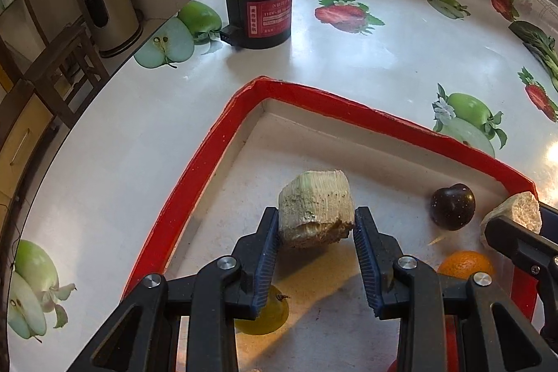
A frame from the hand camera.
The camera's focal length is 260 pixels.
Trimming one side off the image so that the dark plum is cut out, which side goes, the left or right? Right
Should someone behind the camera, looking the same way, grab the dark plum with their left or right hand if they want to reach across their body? Left
